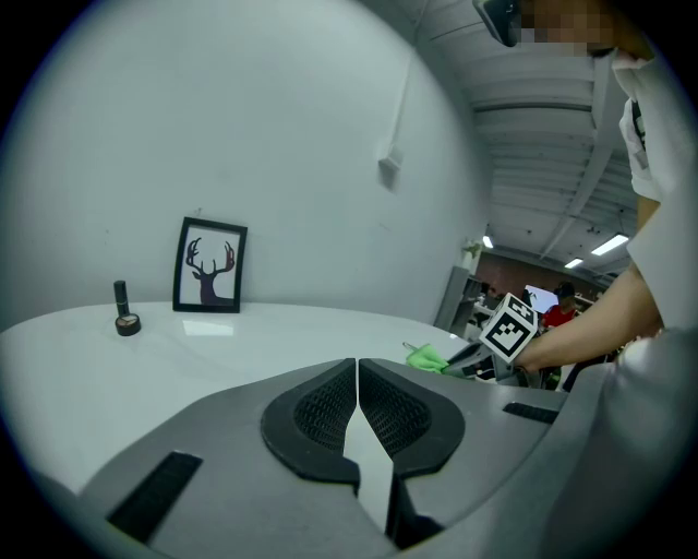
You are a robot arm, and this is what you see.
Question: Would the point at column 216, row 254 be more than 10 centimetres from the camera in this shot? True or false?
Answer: True.

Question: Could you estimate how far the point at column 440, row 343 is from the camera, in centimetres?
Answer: 46.8 centimetres.

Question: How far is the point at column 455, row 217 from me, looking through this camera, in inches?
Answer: 40.0 inches.

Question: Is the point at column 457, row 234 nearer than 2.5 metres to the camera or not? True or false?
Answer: True.

